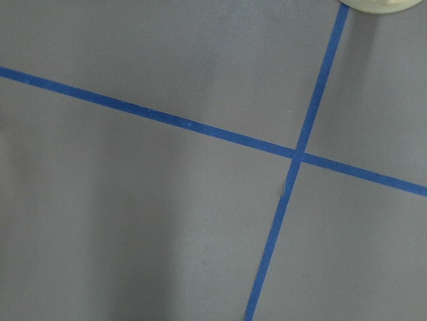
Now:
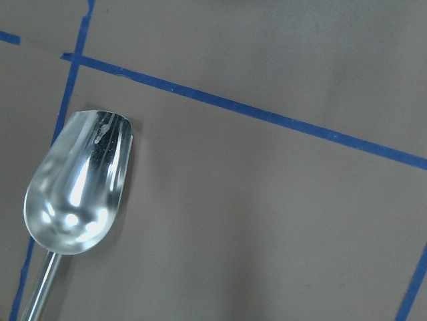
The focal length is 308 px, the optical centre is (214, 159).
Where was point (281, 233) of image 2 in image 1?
[146, 219]
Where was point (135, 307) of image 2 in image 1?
[4, 307]
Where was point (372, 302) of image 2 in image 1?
[233, 277]
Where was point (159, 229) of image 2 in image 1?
[23, 224]
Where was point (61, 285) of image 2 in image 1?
out of view
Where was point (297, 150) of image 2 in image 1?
[156, 139]
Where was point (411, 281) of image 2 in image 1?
[265, 255]
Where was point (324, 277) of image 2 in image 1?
[189, 258]
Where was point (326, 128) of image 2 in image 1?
[181, 117]
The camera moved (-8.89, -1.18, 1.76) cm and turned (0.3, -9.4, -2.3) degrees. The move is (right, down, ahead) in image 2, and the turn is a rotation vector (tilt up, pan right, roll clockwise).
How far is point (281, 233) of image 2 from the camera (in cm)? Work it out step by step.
Match in image 1: (146, 219)
Lens distortion: small
Without the rotation = (146, 219) rotated by (-0.3, 9.4, 2.3) degrees = (195, 218)
Parallax in x = 195 - 281 = -86 px
Pixels from centre = 195 - 214 = -19 px
Depth = (focal length * move right - pixels from centre * move ahead) / parallax = (308 * (-8.89) - (-19) * 1.76) / (-86) = (-2738.12 - (-33.44)) / (-86) = -2704.68 / (-86) = 31.4 cm
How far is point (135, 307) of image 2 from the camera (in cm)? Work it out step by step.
Match in image 1: (4, 307)
Lens distortion: small
Without the rotation = (4, 307) rotated by (-0.3, 9.4, 2.3) degrees = (66, 289)
Parallax in x = 66 - 135 = -69 px
Pixels from centre = 66 - 214 = -148 px
Depth = (focal length * move right - pixels from centre * move ahead) / parallax = (308 * (-8.89) - (-148) * 1.76) / (-69) = (-2738.12 - (-260.48)) / (-69) = -2477.64 / (-69) = 35.9 cm
